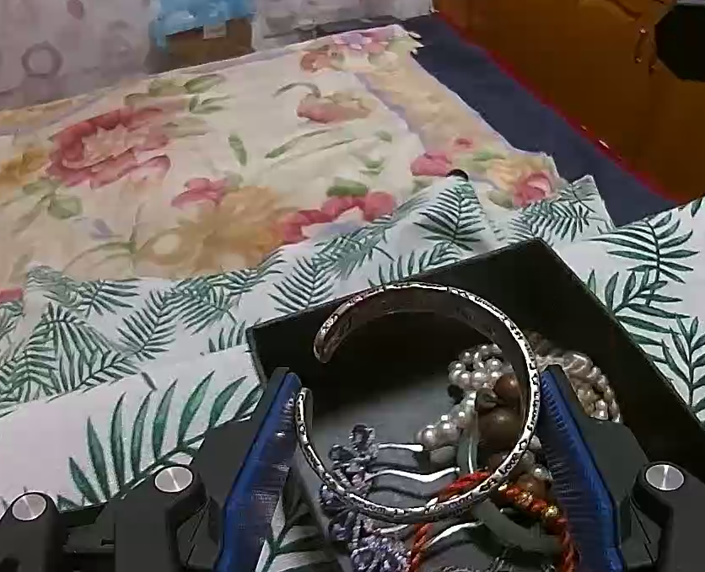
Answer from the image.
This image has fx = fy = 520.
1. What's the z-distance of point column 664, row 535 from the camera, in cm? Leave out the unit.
6.0
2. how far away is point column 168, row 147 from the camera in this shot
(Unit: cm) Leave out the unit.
90.7
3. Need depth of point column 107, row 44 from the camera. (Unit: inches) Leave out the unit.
62.8
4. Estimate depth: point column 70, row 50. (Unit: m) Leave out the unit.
1.543
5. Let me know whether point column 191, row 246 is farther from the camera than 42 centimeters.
yes
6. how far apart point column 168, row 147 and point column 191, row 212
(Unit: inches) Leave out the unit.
9.2
